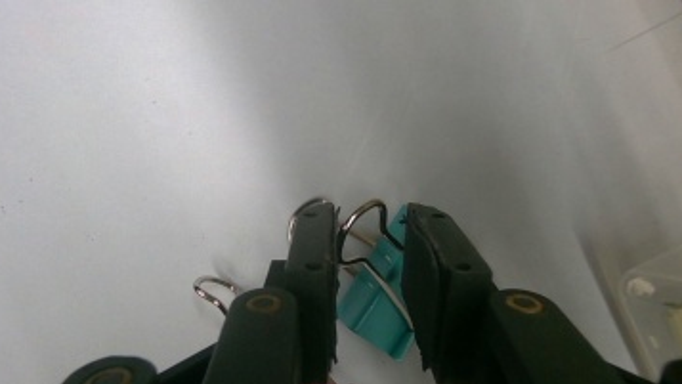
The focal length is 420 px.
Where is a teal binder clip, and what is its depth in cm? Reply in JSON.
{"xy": [373, 314], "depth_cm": 11.3}
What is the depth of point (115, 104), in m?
0.133
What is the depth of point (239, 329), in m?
0.065
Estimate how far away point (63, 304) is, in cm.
13.4
